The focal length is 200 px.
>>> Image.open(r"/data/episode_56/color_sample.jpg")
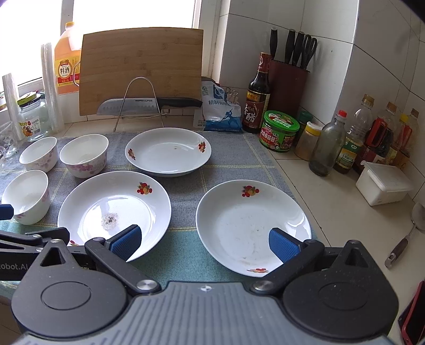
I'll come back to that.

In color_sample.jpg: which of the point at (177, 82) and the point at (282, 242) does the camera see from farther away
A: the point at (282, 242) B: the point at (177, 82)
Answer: B: the point at (177, 82)
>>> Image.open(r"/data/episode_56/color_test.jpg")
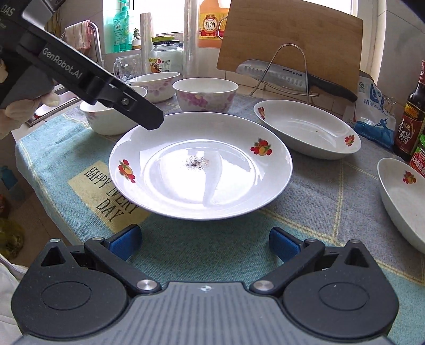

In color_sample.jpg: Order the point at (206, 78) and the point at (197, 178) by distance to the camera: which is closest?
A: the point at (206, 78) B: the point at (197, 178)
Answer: B: the point at (197, 178)
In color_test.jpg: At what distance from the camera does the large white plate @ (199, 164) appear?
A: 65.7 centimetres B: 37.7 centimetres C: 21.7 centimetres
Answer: C: 21.7 centimetres
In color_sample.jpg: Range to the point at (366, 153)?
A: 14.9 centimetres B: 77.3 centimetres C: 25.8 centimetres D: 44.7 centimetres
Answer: D: 44.7 centimetres
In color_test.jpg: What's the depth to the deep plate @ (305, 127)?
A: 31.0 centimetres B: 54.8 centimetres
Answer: A: 31.0 centimetres
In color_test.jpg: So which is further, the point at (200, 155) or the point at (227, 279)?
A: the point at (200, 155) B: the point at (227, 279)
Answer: A: the point at (200, 155)
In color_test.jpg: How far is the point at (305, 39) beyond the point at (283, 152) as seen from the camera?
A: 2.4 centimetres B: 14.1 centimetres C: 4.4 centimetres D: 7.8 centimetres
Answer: B: 14.1 centimetres
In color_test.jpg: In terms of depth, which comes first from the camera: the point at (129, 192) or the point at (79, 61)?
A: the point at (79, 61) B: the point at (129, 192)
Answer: A: the point at (79, 61)
